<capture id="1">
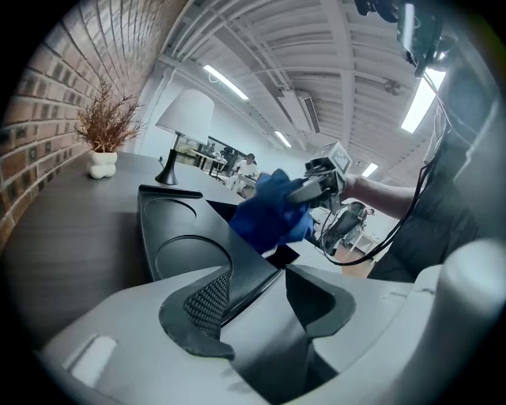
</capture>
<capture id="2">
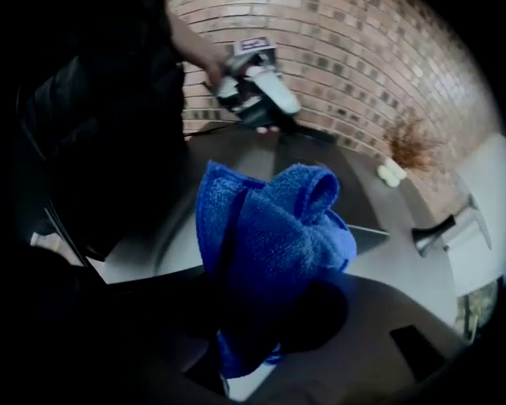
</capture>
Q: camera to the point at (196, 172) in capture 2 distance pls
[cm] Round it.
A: 24 centimetres
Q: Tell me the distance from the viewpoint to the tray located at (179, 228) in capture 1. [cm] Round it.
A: 15 centimetres
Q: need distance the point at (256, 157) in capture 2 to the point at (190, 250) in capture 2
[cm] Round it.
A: 24 centimetres
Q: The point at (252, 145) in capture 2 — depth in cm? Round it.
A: 32 centimetres
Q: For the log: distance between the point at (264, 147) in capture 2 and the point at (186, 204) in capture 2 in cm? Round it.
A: 25 centimetres
